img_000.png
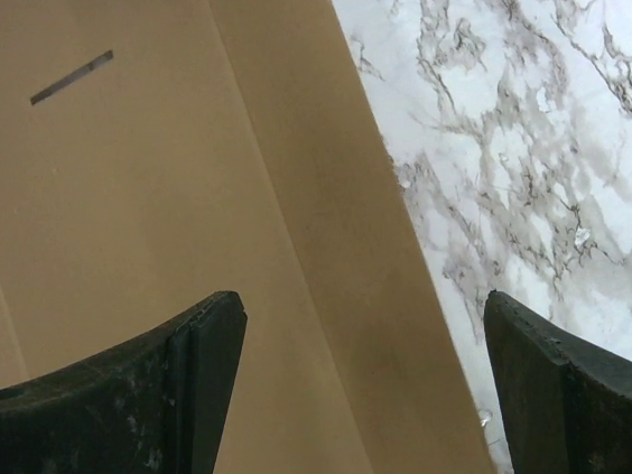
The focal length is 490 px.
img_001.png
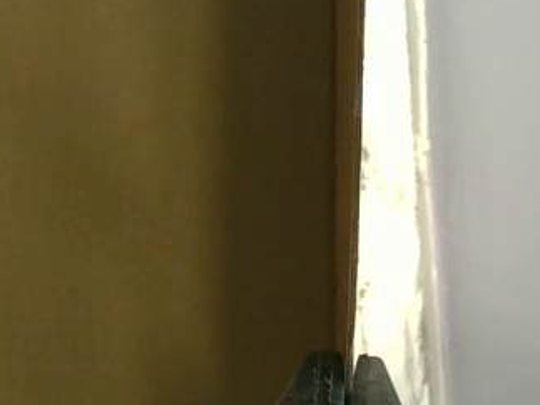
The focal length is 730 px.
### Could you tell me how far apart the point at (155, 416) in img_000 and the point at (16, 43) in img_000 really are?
~290 mm

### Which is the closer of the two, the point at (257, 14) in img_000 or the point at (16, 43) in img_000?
The point at (257, 14) in img_000

